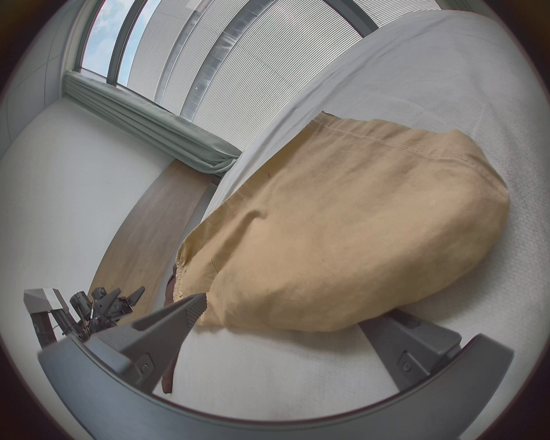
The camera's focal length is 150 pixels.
Which would the camera see as farther away: the surface at (x=202, y=115) or the surface at (x=335, y=93)? Answer in a sentence.
=> I'd go with the surface at (x=202, y=115).
Which would the camera see as farther away: the surface at (x=153, y=254) or the surface at (x=230, y=137)? Answer in a sentence.
=> I'd go with the surface at (x=230, y=137).
Which would the camera see as farther away: the surface at (x=300, y=320) or the surface at (x=352, y=112)? Answer in a sentence.
=> I'd go with the surface at (x=352, y=112).
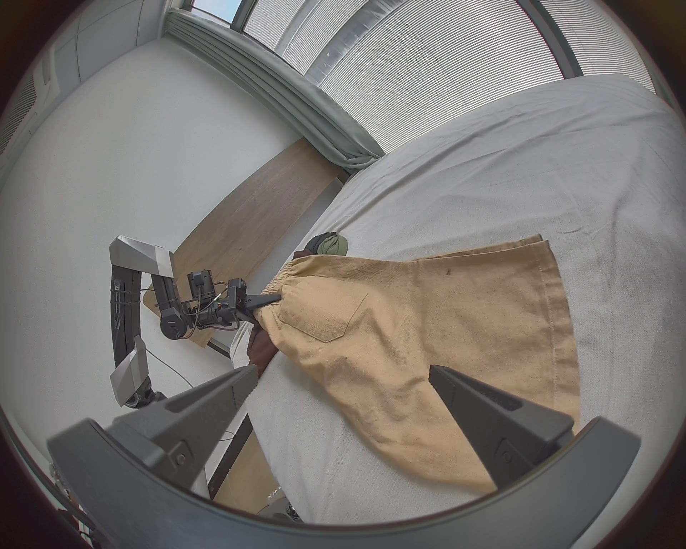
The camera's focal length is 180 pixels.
Which would the camera see as farther away: the surface at (x=430, y=182) or the surface at (x=424, y=420)? Answer in a sentence.
=> I'd go with the surface at (x=430, y=182).
Which would the camera see as farther away: the surface at (x=298, y=400) or the surface at (x=485, y=262)? Answer in a sentence.
=> I'd go with the surface at (x=298, y=400).
Which would the camera see as farther away: the surface at (x=237, y=230) or the surface at (x=469, y=204)? Answer in a sentence.
=> I'd go with the surface at (x=237, y=230).
